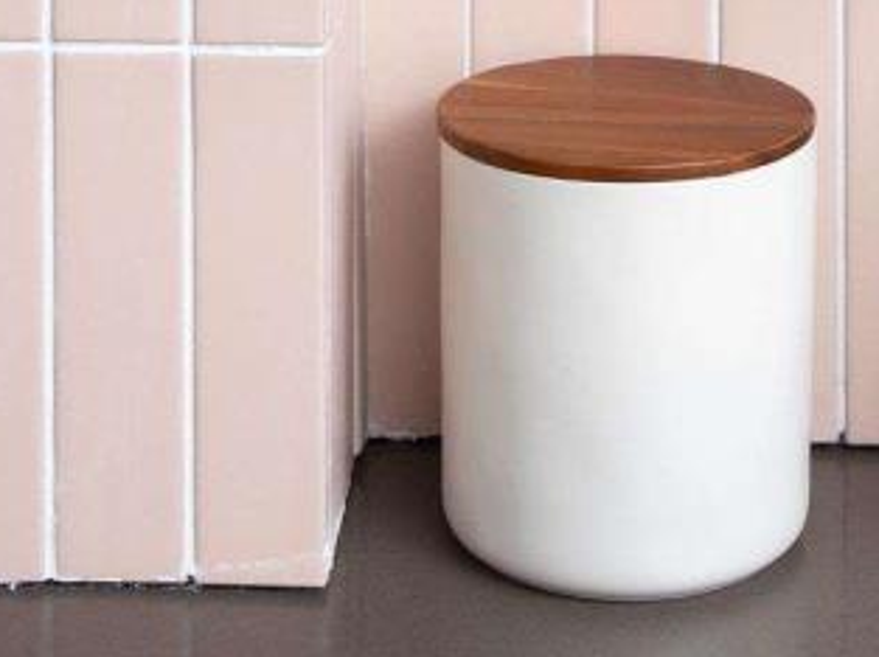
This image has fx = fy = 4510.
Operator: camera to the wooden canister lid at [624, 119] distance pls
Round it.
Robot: 1.7 metres or so.
